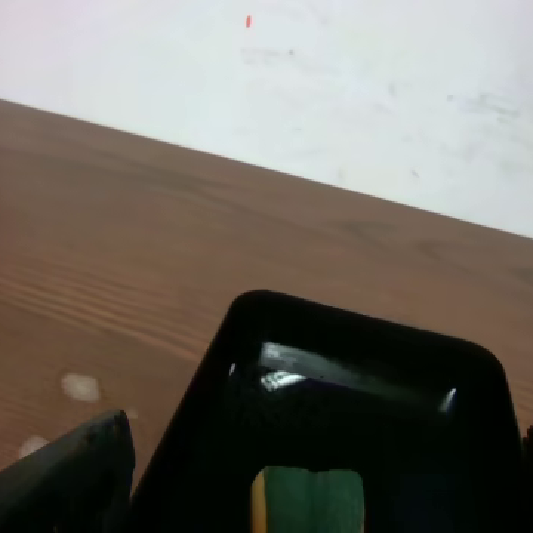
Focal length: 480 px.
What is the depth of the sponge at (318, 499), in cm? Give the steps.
Physical size ≈ 5.2 cm
Edge pixels: (264, 499), (363, 499)
Size in the image = 363 - 264 = 99 px
Depth = focal length × physical size / size in the image = 480 × 5.2 / 99 = 25.2 cm
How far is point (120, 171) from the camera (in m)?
0.54
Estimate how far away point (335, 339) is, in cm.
34.0
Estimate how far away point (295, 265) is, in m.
0.45
